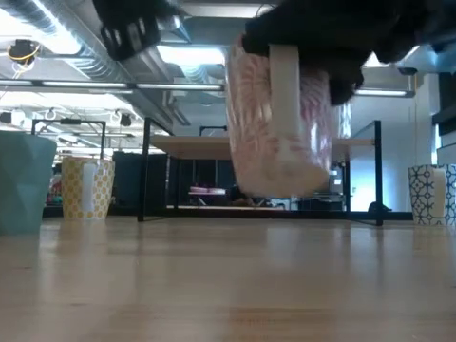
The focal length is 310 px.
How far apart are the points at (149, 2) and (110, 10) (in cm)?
4.0
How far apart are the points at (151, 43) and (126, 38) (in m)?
0.024
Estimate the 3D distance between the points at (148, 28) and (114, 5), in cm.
8.5
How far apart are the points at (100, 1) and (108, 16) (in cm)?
1.3
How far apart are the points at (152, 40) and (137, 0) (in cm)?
8.5
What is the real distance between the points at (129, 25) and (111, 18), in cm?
4.0
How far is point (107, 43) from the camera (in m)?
0.296
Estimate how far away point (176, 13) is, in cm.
24.1
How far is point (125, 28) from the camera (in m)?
0.310
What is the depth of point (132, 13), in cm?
25.3
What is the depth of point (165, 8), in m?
0.240
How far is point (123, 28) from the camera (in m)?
0.313
